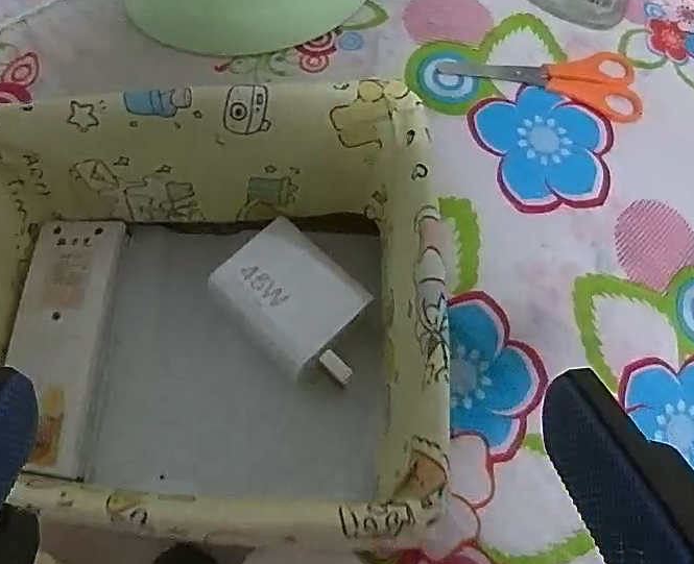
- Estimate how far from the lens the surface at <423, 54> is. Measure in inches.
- It's roughly 14.3in from the lens.
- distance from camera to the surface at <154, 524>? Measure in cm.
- Around 16.6cm.
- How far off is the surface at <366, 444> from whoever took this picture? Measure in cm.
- 26.4cm, roughly.
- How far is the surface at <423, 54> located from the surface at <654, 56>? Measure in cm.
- 15.9cm
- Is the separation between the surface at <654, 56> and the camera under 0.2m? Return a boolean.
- False
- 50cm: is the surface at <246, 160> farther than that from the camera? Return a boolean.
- False
